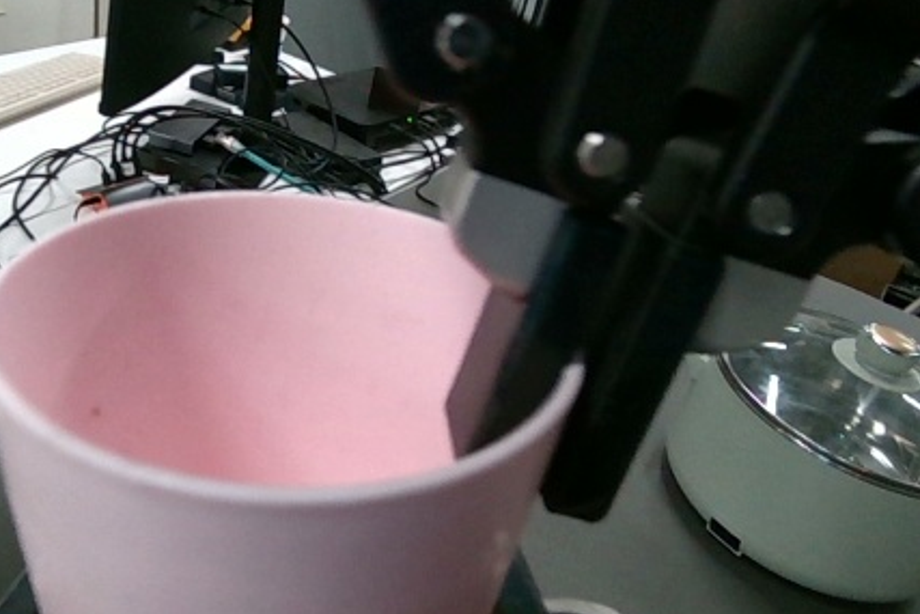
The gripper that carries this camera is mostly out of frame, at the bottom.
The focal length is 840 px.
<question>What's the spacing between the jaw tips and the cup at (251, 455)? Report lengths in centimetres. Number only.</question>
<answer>3.1</answer>
